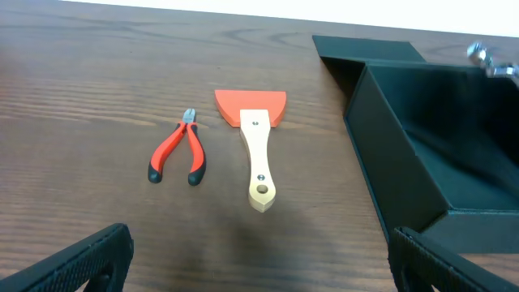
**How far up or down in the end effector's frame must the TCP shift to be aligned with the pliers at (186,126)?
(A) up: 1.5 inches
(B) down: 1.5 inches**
(B) down: 1.5 inches

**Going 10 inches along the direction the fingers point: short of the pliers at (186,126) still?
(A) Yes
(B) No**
(B) No

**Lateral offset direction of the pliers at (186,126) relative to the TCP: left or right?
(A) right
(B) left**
(B) left

